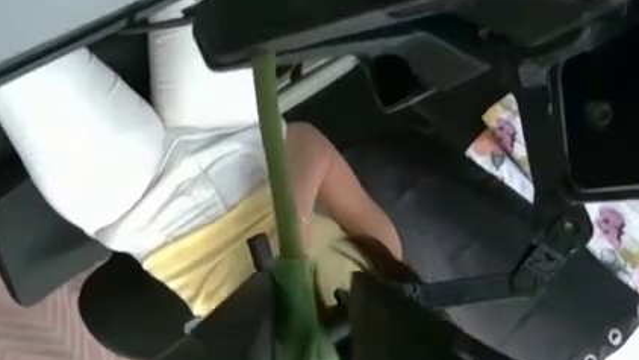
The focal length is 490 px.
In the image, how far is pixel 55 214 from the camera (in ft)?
2.581

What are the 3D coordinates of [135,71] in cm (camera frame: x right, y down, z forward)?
(-29.9, -17.6, 78.1)

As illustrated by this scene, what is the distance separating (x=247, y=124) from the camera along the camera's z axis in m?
0.851

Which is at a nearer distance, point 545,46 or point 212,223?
point 545,46

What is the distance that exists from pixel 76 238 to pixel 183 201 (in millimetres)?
235

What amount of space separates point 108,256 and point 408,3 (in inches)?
40.42

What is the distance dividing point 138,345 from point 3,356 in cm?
91.0

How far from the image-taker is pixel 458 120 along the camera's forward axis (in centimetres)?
225.9

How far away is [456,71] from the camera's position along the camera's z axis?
13.2 centimetres

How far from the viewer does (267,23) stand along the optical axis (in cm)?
10.7

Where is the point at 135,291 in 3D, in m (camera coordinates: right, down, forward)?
(-0.366, 0.221, 0.933)

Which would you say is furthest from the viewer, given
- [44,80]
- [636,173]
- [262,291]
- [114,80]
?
[114,80]

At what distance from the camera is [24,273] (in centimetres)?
85.2

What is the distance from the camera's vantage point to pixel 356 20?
109mm

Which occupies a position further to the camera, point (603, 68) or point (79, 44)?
point (79, 44)

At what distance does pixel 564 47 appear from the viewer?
0.113 m

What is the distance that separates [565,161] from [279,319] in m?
0.102
